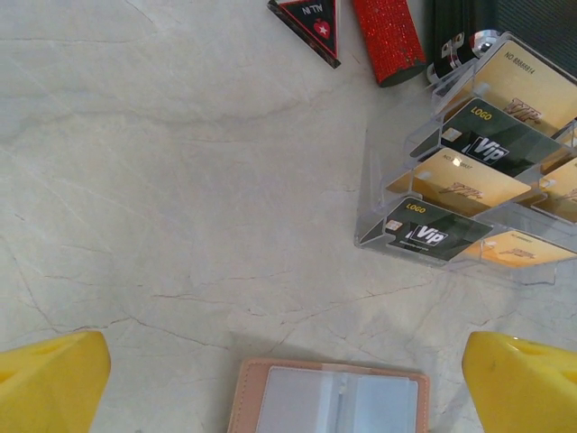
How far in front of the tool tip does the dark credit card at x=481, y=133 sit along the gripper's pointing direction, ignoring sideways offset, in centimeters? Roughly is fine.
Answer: 15 centimetres
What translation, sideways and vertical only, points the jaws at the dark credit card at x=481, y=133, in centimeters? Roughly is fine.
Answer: right by 12 centimetres and up by 2 centimetres
